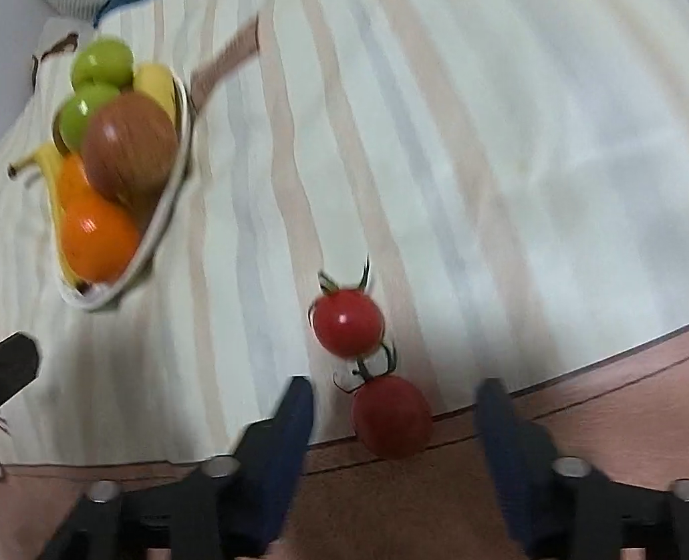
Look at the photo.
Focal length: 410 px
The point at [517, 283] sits 14.6 cm from the camera.
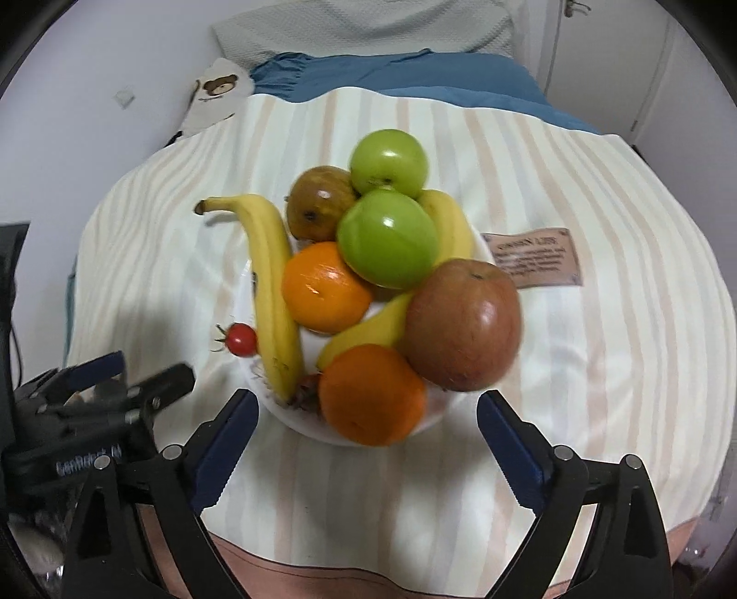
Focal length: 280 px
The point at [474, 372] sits 13.1 cm from the camera.
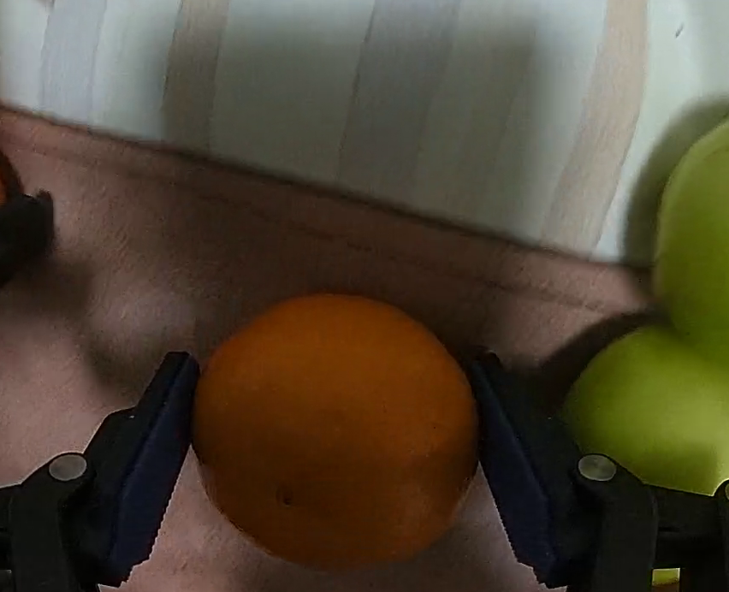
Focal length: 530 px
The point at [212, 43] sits 10.6 cm from the camera.
